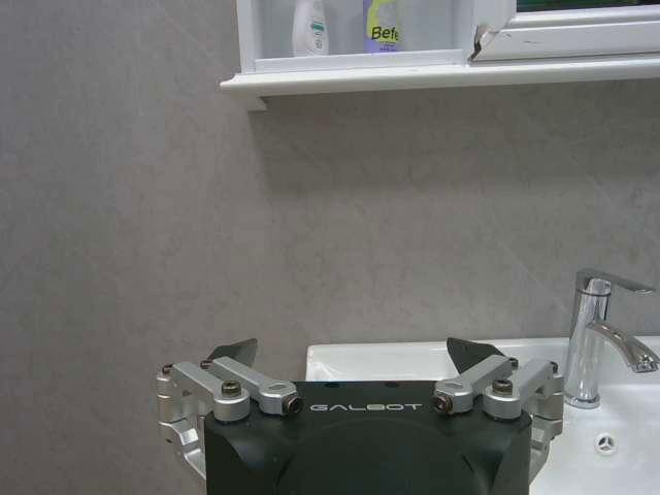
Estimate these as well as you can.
Point (586,60) or point (33,287): which one is farther away from the camera? point (33,287)
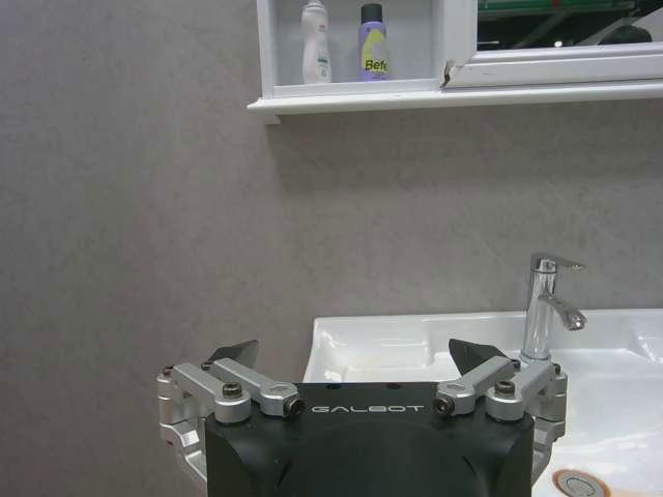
Point (385,320) or point (414,84): which one is farther away from the camera? point (385,320)
